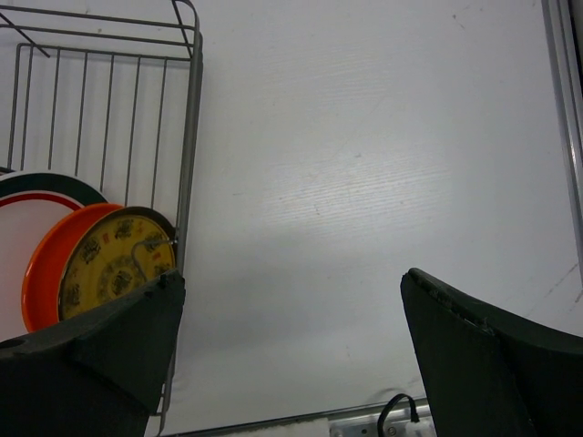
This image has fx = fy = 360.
fingertip-nearest of the yellow patterned plate seen at 124,250, the dish rack seen at 97,96	The yellow patterned plate.
